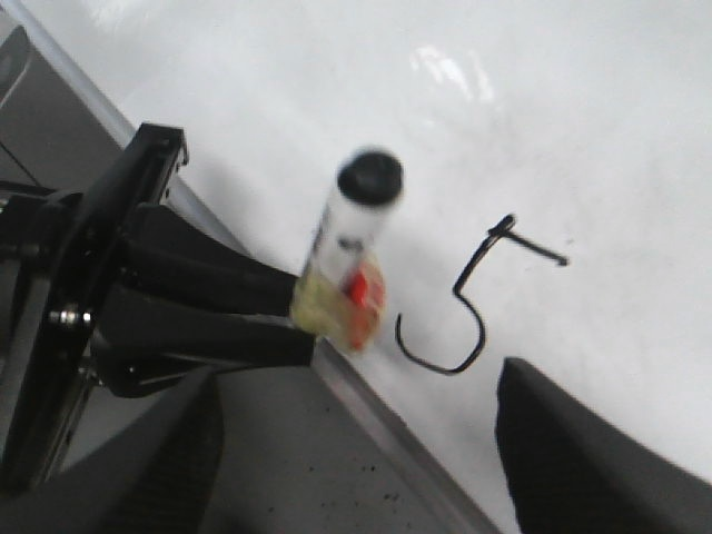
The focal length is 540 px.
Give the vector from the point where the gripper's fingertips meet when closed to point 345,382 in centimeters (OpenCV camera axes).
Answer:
(-0.8, 3.4, 16.7)

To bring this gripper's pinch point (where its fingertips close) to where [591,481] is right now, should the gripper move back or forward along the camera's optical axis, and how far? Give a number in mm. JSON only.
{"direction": "back", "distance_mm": 43}

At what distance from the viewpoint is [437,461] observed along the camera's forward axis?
25.5cm

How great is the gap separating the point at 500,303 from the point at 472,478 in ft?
0.269

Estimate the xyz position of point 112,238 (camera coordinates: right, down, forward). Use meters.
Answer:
(-0.087, -0.006, 0.192)

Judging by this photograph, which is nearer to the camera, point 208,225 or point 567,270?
point 567,270

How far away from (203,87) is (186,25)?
4.3cm

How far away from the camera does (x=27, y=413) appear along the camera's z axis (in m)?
0.155

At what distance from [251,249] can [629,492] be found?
278 mm

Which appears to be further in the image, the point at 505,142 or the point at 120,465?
the point at 505,142

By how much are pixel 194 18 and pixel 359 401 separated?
10.02 inches

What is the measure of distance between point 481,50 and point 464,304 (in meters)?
0.106

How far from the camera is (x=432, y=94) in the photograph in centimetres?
23.8

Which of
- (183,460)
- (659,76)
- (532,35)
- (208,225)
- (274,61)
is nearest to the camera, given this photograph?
(183,460)

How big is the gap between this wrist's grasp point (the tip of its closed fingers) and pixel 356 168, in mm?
62

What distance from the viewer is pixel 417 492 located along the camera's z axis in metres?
0.258

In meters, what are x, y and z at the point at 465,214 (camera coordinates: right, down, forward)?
(0.045, -0.018, 0.234)

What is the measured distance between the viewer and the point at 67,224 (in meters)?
0.174

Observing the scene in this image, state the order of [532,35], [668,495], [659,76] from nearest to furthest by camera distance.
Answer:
[668,495], [659,76], [532,35]

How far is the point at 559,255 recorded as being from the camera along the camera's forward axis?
0.210m

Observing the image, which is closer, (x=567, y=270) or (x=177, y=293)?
(x=177, y=293)

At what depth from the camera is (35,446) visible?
6.21 inches

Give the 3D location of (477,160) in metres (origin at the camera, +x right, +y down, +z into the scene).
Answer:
(0.049, -0.039, 0.228)

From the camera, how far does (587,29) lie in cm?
19.5

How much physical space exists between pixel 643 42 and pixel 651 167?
42 mm

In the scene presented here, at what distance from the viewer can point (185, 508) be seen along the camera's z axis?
0.092 m

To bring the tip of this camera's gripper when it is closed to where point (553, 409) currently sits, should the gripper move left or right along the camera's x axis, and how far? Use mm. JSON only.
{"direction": "right", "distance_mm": 31}
